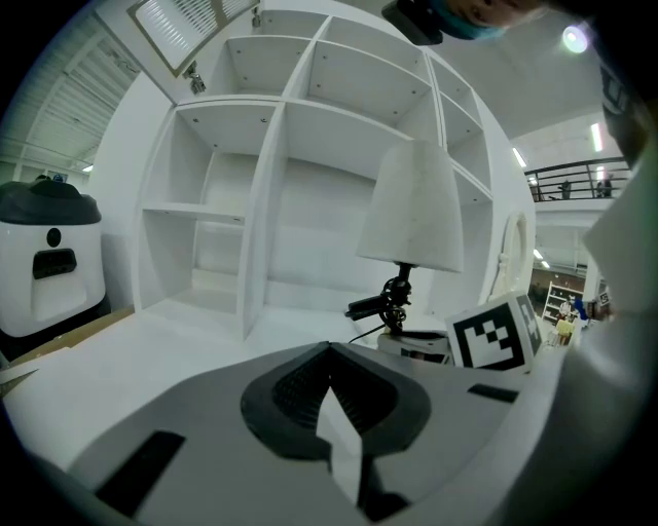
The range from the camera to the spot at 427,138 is thirty-two centimetres.
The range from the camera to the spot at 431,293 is fifty-nine centimetres.
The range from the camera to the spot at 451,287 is fifty centimetres.
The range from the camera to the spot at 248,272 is twenty-six centimetres.
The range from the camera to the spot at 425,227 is fourteen centimetres.
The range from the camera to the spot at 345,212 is fifty-one centimetres.
